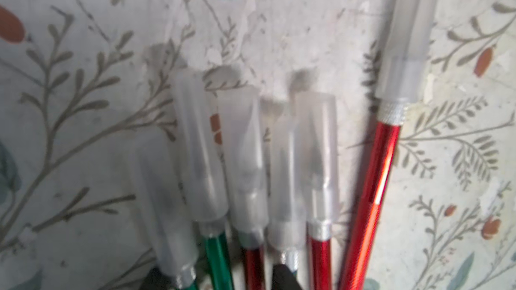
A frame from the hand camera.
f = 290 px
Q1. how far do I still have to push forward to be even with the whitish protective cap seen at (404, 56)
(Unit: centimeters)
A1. 2.3 cm

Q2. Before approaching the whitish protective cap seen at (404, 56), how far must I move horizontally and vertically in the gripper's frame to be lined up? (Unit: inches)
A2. 2.2 in to the right, 2.5 in up

